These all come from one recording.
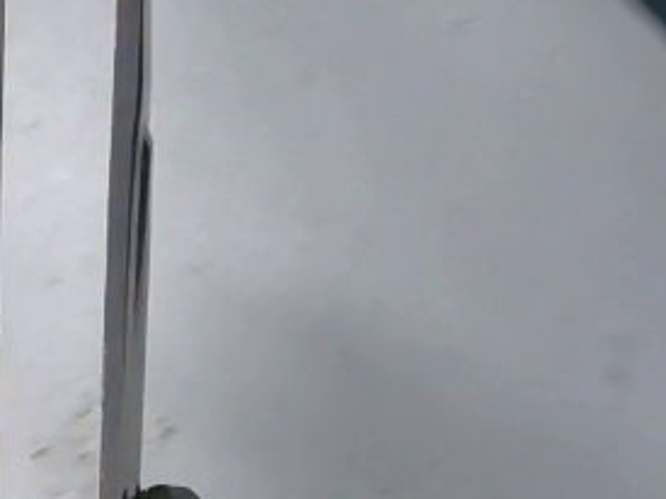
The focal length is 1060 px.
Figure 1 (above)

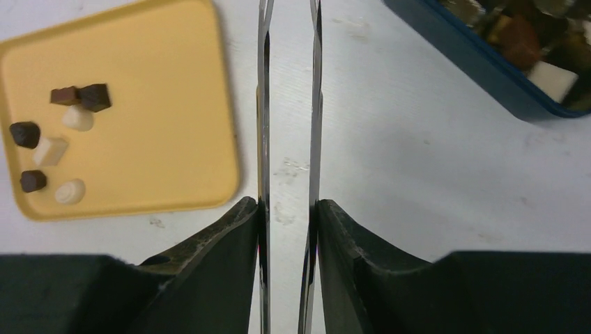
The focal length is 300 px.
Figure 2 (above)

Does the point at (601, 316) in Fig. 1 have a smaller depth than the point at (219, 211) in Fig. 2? Yes
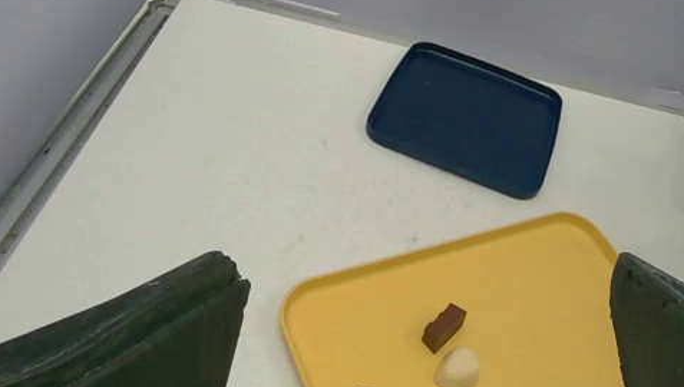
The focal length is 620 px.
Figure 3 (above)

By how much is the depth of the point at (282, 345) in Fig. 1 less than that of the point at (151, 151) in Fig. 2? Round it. 6 cm
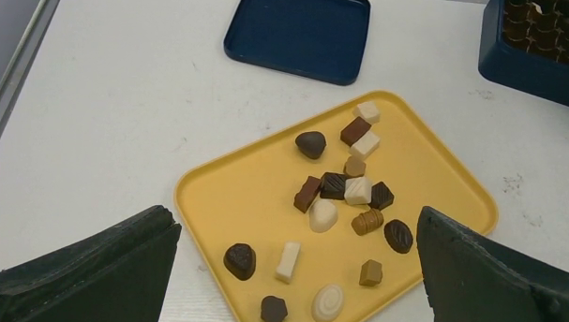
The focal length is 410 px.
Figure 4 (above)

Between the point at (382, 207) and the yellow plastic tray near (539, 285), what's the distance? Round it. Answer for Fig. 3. ~15 cm
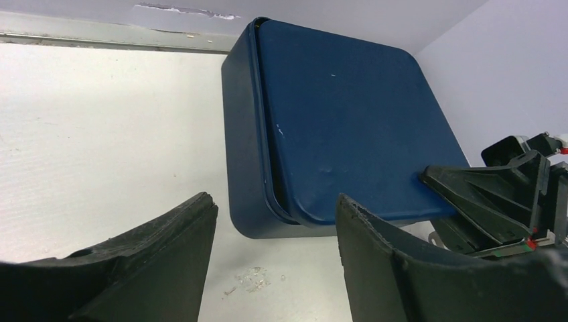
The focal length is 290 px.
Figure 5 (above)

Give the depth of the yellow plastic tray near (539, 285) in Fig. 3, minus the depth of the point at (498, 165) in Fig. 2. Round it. 26 cm
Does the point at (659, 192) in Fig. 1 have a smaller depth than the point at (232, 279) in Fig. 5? No
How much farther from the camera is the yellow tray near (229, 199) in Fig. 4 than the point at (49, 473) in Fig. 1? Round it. 17 cm
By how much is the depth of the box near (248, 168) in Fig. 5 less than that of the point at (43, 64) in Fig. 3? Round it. 37 cm
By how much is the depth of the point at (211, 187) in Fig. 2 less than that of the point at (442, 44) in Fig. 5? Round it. 26 cm
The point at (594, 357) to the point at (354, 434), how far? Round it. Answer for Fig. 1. ~6 cm
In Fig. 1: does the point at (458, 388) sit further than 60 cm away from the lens No
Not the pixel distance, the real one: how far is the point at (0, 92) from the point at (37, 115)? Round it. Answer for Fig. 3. ~6 cm
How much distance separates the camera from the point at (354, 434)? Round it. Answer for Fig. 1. ~27 cm
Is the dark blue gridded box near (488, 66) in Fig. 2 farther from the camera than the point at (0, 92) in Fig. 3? No
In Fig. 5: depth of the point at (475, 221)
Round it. ~22 cm
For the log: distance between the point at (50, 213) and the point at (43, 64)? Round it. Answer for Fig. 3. ~15 cm
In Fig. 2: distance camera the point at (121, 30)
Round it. ~33 cm
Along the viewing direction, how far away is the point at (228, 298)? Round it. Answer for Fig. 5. ~20 cm
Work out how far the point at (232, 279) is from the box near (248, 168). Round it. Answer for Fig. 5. ~8 cm
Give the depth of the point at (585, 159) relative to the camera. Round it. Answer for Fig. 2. ~24 cm
